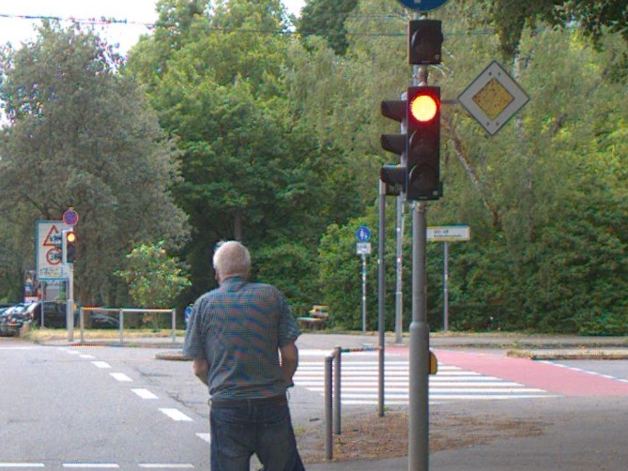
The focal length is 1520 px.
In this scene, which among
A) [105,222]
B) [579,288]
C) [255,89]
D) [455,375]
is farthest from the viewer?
[255,89]

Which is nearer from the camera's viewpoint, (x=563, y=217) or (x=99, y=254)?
(x=563, y=217)

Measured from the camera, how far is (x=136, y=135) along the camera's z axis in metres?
52.9

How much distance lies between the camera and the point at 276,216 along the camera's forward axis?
6320cm

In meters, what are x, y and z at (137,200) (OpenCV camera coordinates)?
(-6.02, -1.16, 51.66)

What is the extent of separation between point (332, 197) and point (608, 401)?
43.8 m

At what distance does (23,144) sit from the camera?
52122 millimetres

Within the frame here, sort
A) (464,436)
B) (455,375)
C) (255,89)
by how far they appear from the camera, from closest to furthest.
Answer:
(464,436) → (455,375) → (255,89)

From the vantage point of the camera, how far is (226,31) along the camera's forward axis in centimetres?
8032

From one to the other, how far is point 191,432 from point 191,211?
1743 inches

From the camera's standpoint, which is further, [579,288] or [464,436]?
[579,288]

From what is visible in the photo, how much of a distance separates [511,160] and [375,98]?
166 inches

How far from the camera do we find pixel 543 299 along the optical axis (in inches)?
1721

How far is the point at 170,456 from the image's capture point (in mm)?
15069

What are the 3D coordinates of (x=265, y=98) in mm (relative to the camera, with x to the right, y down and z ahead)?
(-2288, -5978, 70405)

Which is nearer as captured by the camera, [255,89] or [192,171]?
[192,171]

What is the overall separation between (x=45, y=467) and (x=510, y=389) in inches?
495

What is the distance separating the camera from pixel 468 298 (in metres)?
44.4

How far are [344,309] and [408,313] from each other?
4195mm

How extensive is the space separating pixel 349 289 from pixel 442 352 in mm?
13735

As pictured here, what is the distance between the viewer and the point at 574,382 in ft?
87.3

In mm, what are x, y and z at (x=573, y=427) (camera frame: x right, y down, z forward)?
(2942, 2094, 17631)

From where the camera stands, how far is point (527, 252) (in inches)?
1770
